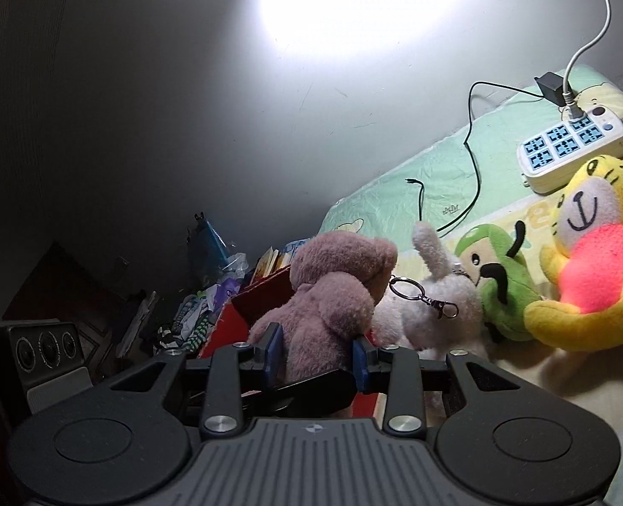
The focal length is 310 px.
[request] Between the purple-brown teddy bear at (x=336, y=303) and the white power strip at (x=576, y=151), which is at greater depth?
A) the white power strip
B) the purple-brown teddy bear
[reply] A
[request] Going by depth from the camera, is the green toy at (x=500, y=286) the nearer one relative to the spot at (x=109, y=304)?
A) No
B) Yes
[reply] B
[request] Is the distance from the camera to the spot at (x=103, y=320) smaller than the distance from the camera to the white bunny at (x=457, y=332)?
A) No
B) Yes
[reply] A
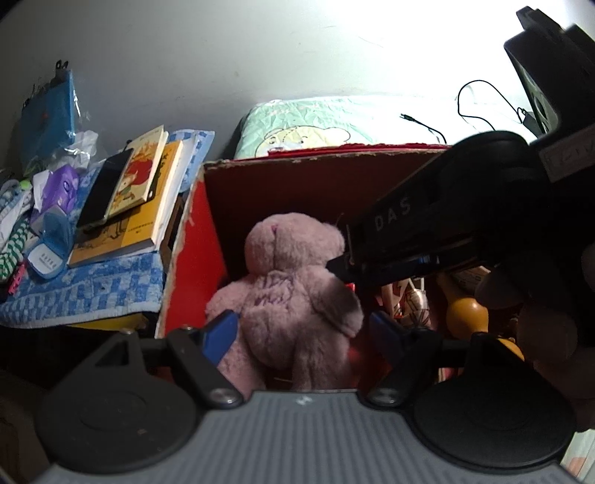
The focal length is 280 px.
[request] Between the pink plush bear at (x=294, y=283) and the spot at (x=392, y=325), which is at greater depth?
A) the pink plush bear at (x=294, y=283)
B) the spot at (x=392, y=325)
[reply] A
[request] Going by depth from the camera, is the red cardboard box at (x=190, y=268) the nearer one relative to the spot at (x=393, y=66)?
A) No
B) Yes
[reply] B
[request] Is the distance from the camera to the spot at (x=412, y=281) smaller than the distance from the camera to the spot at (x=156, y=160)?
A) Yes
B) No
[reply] A
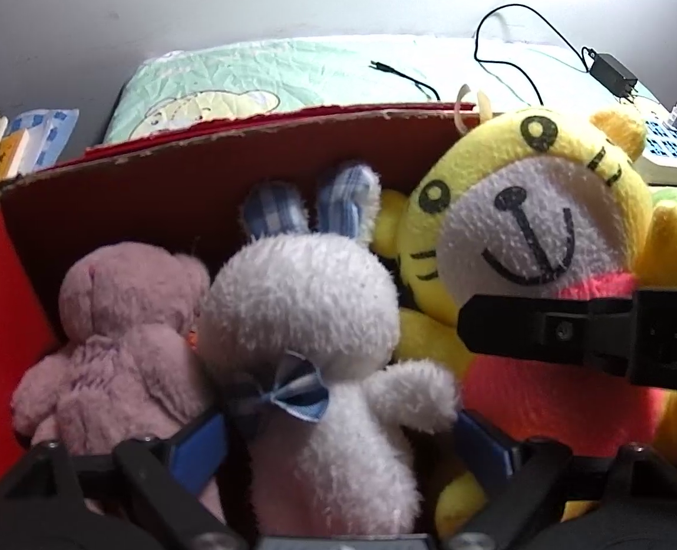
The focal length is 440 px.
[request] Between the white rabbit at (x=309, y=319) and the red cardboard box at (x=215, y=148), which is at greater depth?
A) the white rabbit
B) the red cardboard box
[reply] B
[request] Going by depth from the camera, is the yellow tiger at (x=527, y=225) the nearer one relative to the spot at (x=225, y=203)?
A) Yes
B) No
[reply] A
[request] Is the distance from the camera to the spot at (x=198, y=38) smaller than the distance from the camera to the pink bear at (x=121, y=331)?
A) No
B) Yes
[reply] A
